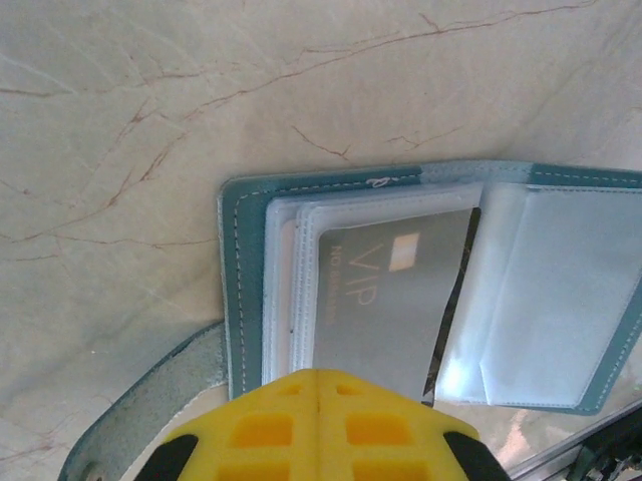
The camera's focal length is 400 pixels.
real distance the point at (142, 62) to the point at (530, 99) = 11.4 centimetres
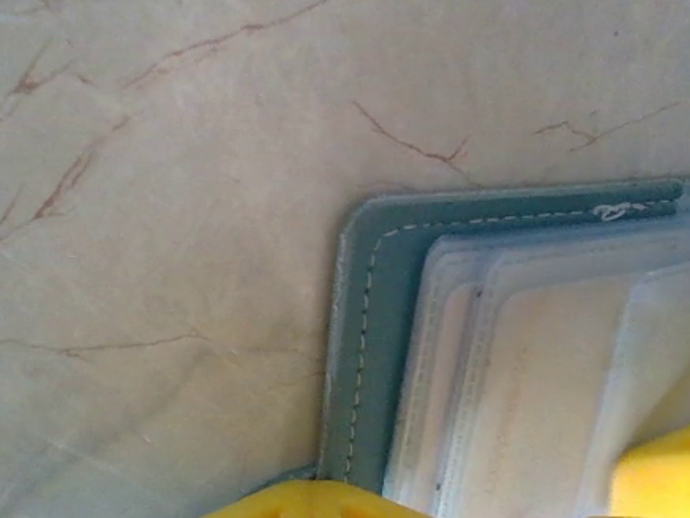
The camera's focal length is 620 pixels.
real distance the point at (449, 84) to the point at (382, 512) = 5.4 centimetres
